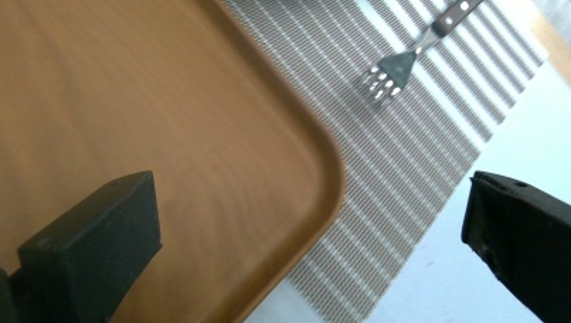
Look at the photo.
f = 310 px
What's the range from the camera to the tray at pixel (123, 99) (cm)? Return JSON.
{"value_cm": 12.8}

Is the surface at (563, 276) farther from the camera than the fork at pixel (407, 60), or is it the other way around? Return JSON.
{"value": "fork at pixel (407, 60)"}

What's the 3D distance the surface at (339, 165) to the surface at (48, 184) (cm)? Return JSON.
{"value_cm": 11.9}

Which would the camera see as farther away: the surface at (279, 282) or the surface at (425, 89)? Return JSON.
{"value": "surface at (425, 89)"}

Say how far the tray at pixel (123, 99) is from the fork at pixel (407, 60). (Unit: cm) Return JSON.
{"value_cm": 16.9}

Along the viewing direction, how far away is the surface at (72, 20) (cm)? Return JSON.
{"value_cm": 12.9}

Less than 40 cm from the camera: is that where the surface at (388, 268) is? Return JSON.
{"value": true}

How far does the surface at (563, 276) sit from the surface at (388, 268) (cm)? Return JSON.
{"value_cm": 10.0}

